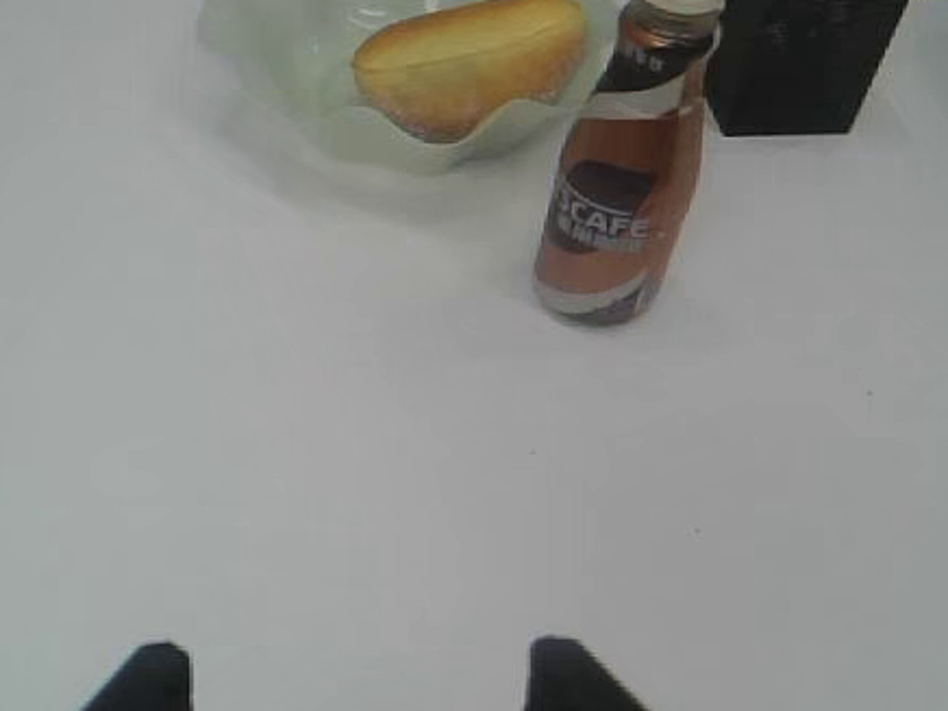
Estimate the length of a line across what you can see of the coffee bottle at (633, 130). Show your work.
Real size ≈ 4.8 cm
Edges: (582, 117), (700, 147)
Size in the image = √((700 − 582)² + (147 − 117)²) = 122 px
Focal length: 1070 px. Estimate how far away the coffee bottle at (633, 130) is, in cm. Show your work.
Distance from the camera = focal length × real size / size in the image = 1070 × 4.8 / 122 = 42.1 cm
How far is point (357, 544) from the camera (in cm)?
41.3
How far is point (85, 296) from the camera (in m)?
0.494
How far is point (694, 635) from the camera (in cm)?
39.3
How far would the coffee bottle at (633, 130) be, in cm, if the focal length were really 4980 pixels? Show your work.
Distance from the camera = focal length × real size / size in the image = 4980 × 4.8 / 122 = 195.9 cm
